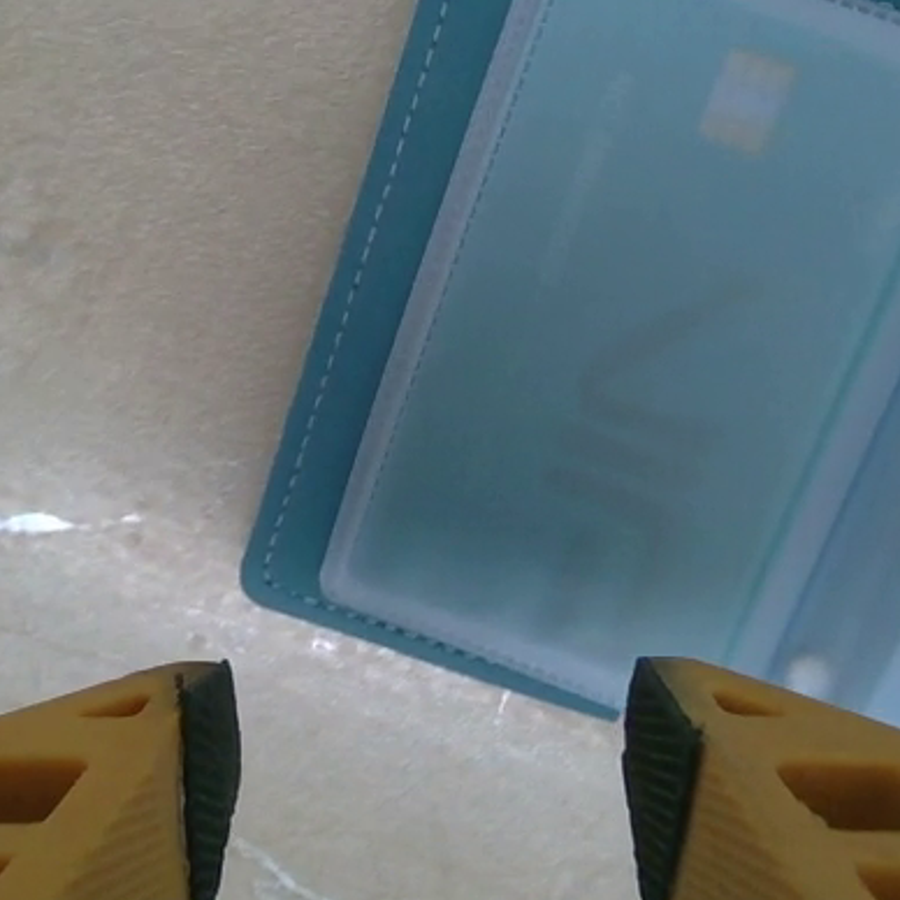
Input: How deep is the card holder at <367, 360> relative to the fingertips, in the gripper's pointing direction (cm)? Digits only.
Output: 4.3
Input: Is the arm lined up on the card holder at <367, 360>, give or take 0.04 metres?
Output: yep
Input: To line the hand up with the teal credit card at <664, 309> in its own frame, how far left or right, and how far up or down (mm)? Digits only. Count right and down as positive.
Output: 30, -27
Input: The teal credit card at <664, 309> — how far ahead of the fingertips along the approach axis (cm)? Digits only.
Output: 4.1
